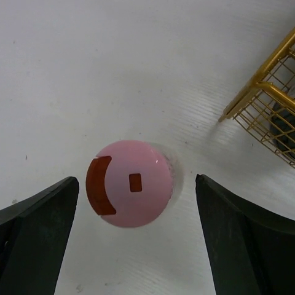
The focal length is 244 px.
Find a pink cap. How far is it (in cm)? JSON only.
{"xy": [131, 183], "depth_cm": 12.5}
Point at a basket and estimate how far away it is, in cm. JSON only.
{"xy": [273, 92], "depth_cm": 11.1}
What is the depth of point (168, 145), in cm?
23.4
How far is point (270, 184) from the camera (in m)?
0.219
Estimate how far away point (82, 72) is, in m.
0.252
